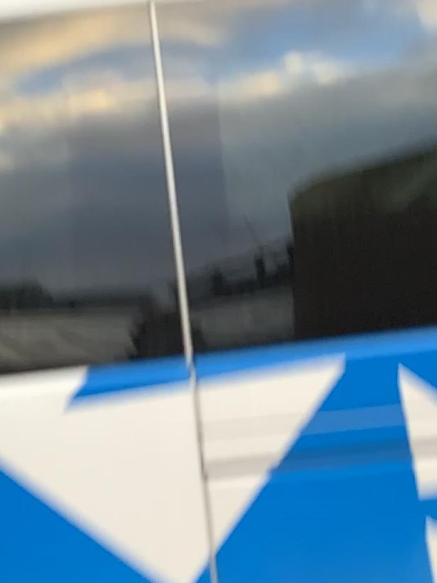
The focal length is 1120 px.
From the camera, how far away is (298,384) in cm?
160

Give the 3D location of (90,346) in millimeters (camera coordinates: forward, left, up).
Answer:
(1602, 183, -78)

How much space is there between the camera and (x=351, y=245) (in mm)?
1590

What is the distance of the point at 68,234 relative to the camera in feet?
5.28

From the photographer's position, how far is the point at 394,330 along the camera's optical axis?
5.29 ft

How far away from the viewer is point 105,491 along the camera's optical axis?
1.59 meters

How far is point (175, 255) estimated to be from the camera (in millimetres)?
1613

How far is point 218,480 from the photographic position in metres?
1.59

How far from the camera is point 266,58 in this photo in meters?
1.67

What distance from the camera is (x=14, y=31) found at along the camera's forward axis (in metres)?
1.69
